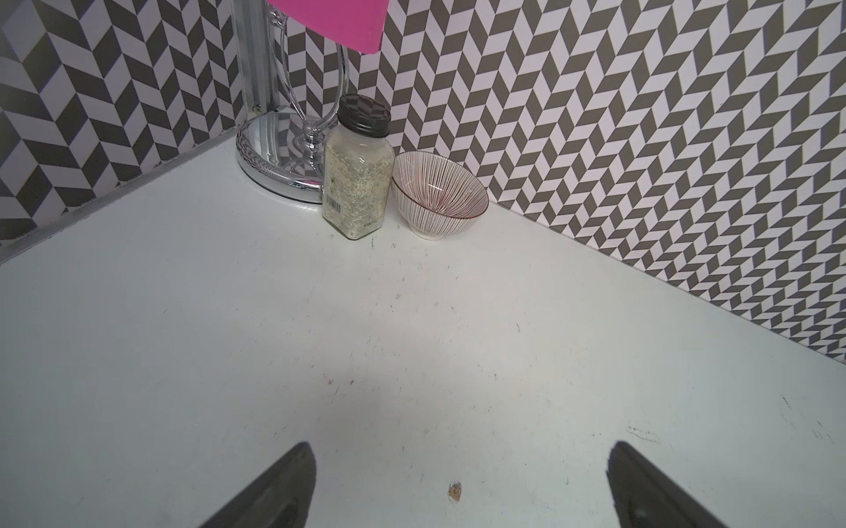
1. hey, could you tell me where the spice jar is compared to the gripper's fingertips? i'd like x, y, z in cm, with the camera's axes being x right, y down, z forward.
(-8.1, -16.0, 15.7)
